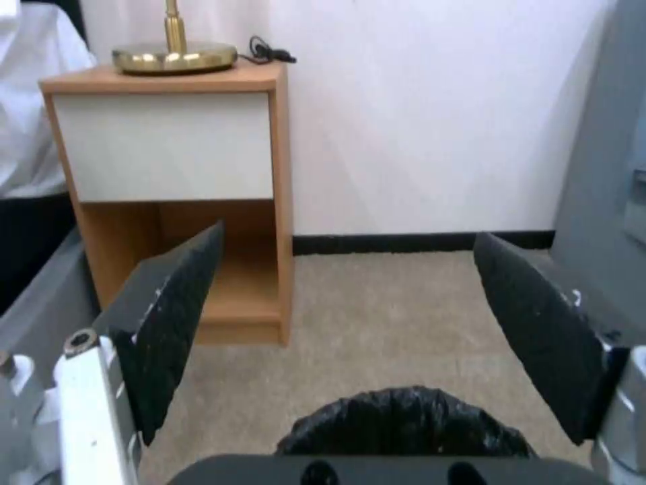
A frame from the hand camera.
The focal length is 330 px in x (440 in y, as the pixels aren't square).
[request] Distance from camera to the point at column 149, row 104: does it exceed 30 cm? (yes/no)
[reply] yes
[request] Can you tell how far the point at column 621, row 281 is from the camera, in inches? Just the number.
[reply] 29.9
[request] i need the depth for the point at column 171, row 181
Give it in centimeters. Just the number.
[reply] 59.8
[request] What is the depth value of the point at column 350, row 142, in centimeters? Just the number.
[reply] 91.9
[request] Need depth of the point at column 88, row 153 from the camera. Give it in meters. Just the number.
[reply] 0.575
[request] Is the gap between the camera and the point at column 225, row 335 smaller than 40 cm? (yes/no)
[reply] no
